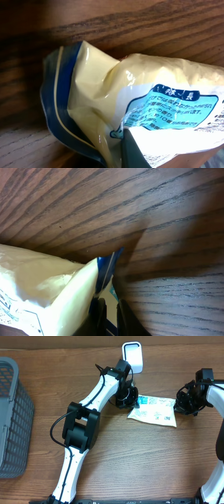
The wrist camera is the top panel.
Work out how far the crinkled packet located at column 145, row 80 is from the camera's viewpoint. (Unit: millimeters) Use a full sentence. The camera sees the crinkled packet located at column 145, row 80 at a depth of 67 millimeters.
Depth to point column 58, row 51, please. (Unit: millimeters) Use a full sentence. The range from the camera to point column 58, row 51 is 60 millimeters.
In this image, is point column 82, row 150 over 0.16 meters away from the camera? No.
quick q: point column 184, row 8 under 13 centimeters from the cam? Yes.
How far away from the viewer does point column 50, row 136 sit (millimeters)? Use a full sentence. Along the camera's viewing axis, point column 50, row 136 is 82 millimeters out.
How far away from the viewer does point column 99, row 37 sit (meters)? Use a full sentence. Seen from the camera, point column 99, row 37 lies at a depth of 0.068 meters.
